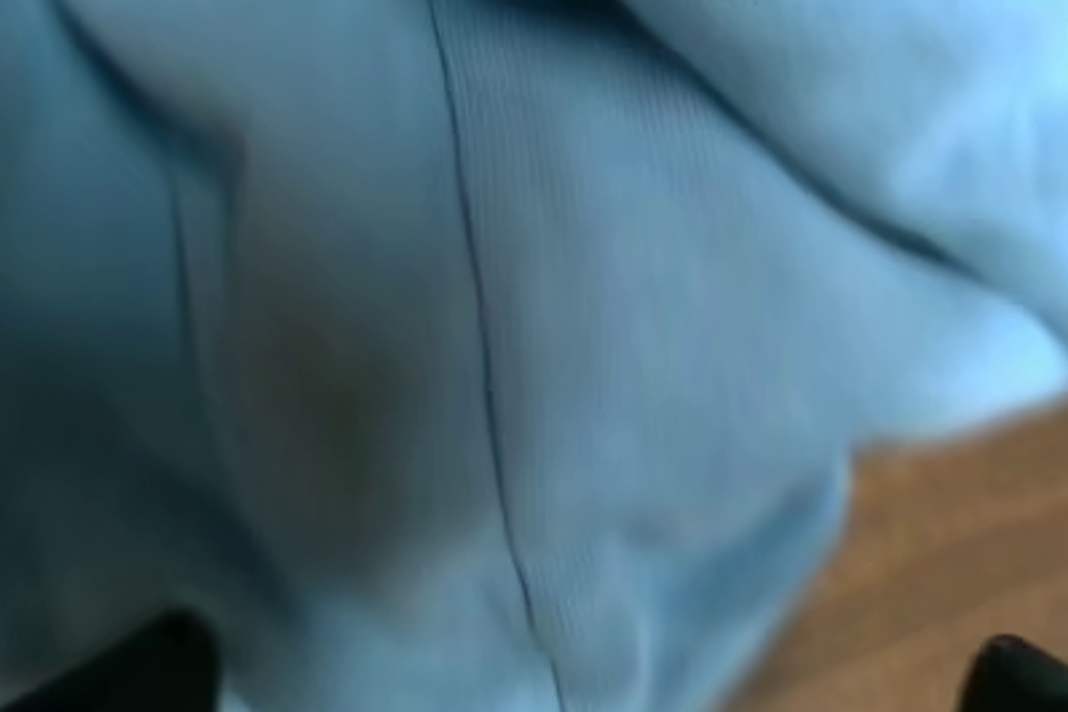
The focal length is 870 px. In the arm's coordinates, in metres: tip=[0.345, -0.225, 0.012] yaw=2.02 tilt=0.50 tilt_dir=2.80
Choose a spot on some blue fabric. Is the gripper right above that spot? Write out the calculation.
Blue fabric: at (376, 236)
Going straight down, the gripper lands at: (548, 620)
Offset right in the picture ≈ -0.021 m
Offset up in the picture ≈ 0.047 m
Picture right, in the arm's axes = (cos(yaw), sin(yaw)) = (cos(2.02), sin(2.02)) = (-0.434, 0.901)
Picture up, in the arm's axes = (-sin(yaw), cos(yaw)) = (-0.901, -0.434)
Move = offset right × picture right + offset up × picture up = -0.021 × (-0.434, 0.901) + 0.047 × (-0.901, -0.434) = (-0.033, -0.039) m
Target = tip + move = (0.345, -0.225) + (-0.033, -0.039) = (0.312, -0.264) m
Distance to move = √((-0.033)² + (-0.039)²) = 0.051 m
Lined up (within 0.02 m)? 0.051 ≥ 0.02, so no
